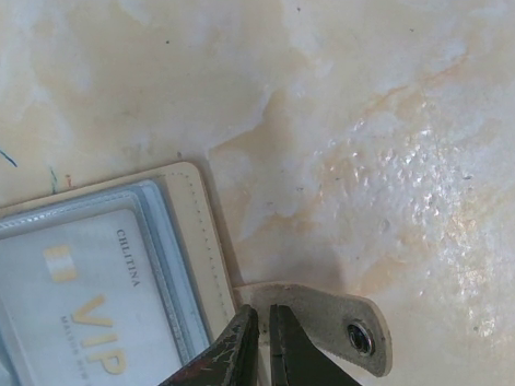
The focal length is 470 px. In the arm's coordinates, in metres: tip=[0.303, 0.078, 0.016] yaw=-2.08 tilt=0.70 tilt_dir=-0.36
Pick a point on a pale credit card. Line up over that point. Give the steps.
Pale credit card: at (66, 273)
Going straight down, the gripper lands at: (265, 313)
Error right in the picture: about -0.063 m
Error up in the picture: about 0.012 m
Picture right, in the arm's axes = (cos(yaw), sin(yaw)) = (cos(-2.08), sin(-2.08)) = (-0.487, -0.873)
Picture up, in the arm's axes = (-sin(yaw), cos(yaw)) = (0.873, -0.487)
Move = error right * picture right + error up * picture up = -0.063 * (-0.487, -0.873) + 0.012 * (0.873, -0.487) = (0.041, 0.049) m
New position = tip + move = (0.303, 0.078) + (0.041, 0.049) = (0.344, 0.127) m
Distance to move = sqrt(0.041^2 + 0.049^2) = 0.064 m
Lined up already (within 0.02 m)? 0.064 >= 0.02, so no
